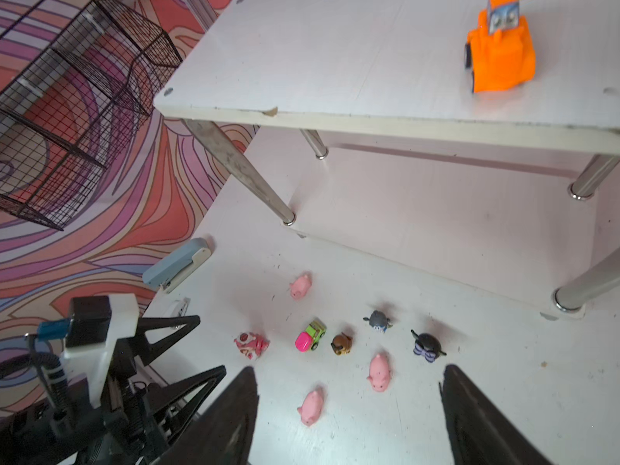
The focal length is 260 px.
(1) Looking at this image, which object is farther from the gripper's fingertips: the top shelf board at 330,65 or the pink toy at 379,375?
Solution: the pink toy
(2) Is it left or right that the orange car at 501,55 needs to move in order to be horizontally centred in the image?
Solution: left
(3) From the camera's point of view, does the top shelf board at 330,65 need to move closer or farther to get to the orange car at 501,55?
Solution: closer
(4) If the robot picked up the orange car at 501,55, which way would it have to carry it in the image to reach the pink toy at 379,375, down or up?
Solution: down
